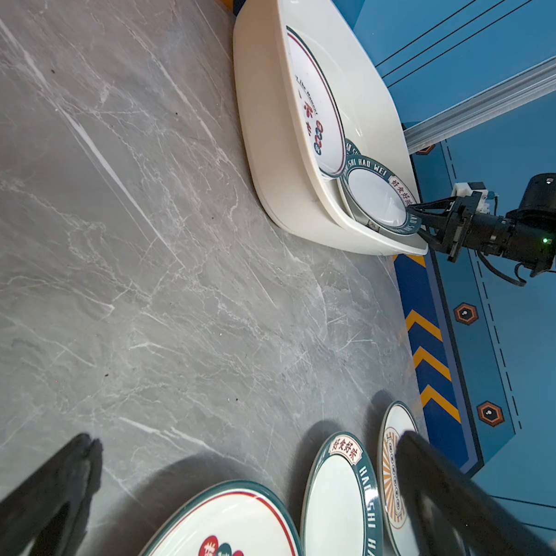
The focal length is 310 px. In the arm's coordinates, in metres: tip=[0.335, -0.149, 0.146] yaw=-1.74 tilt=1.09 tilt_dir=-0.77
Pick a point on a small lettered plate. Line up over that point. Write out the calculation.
Small lettered plate: pixel (343, 510)
Going straight down, the gripper lands at: (71, 428)
Gap right in the image ≈ 0.319 m
Gap up in the image ≈ -0.101 m
Image right, in the arm's axes = (cos(yaw), sin(yaw)) = (cos(-1.74), sin(-1.74)) = (-0.168, -0.986)
Image up, in the arm's axes = (-sin(yaw), cos(yaw)) = (0.986, -0.168)
Move = gap right * image right + gap up * image up = 0.319 * (-0.168, -0.986) + (-0.101) * (0.986, -0.168) = (-0.153, -0.298) m
Target = tip + move = (0.335, -0.149) + (-0.153, -0.298) = (0.182, -0.447) m
Length of the move = sqrt((-0.153)^2 + (-0.298)^2) = 0.335 m
Already lined up (within 0.02 m)? 0.335 >= 0.02, so no
